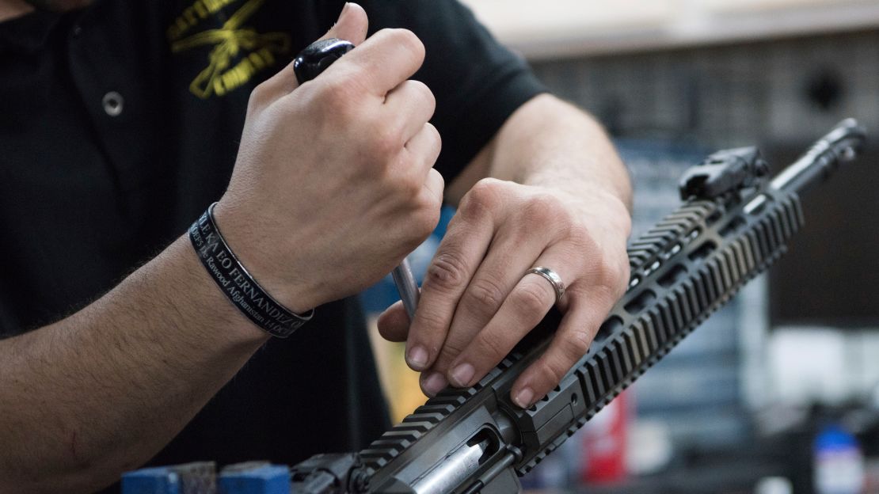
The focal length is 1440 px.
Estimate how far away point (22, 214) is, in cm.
87.7
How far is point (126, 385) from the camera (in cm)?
72.6
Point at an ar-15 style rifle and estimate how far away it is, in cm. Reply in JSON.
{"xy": [622, 347], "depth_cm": 80.1}
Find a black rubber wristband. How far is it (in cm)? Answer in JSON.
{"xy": [240, 279], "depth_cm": 68.3}
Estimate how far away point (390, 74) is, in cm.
67.8
